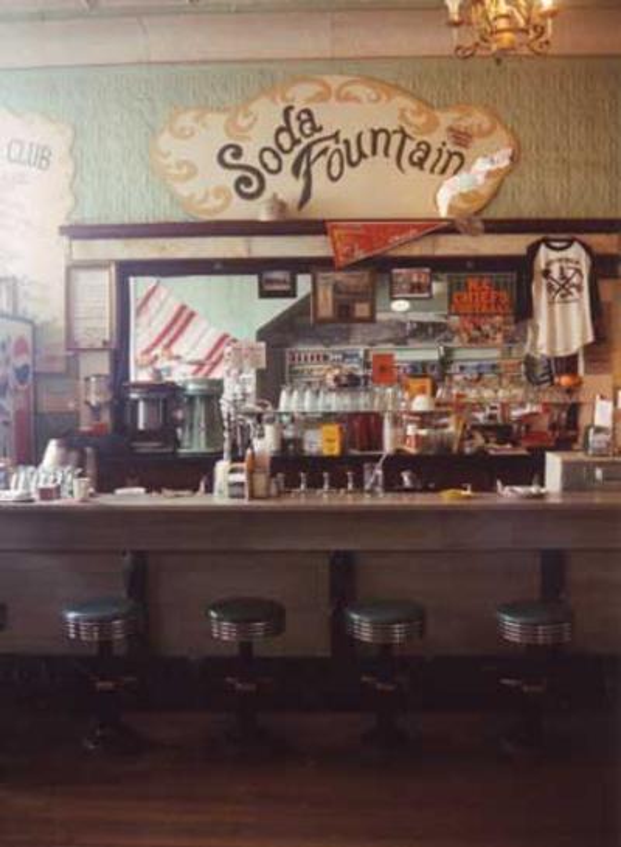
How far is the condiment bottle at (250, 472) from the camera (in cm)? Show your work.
Edges: (249, 446), (249, 499)
Actual span ≈ 27.9 cm
Span in the image = 499 − 446 = 53 px
Focal length ≈ 900 px
Distance from the camera = focal length × actual span / span in the image = 900 × 27.9 / 53 = 473.8 cm
